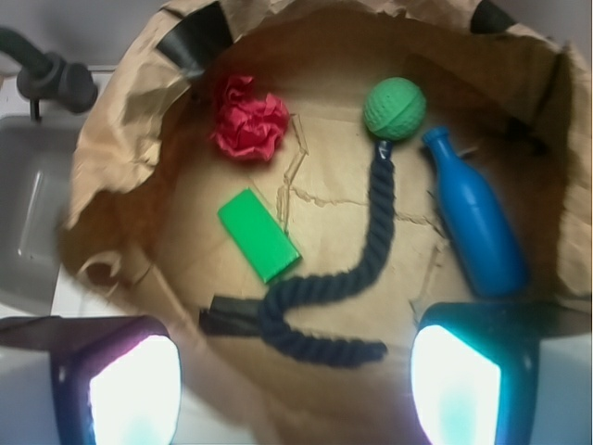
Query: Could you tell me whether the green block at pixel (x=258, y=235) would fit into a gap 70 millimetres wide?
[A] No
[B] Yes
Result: [B]
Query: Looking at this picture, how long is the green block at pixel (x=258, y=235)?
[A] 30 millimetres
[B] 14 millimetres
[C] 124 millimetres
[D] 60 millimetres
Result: [D]
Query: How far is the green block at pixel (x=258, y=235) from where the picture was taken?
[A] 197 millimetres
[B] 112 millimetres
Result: [A]
